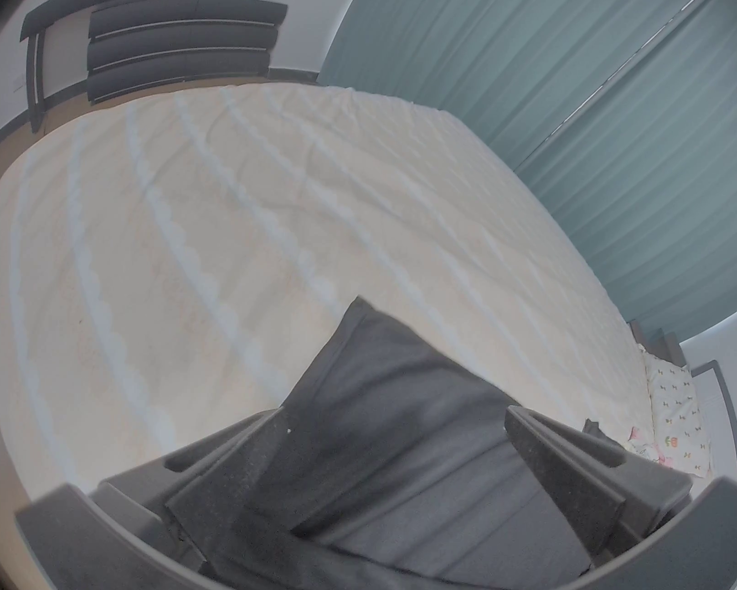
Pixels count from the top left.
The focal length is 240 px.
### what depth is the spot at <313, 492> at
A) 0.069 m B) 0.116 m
B)

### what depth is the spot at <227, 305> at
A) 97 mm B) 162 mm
B)

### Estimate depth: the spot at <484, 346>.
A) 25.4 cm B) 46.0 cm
A)

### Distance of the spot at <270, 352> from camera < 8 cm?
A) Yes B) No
B)

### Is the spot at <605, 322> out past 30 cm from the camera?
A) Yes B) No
A)

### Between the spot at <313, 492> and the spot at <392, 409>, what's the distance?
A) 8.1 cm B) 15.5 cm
A)

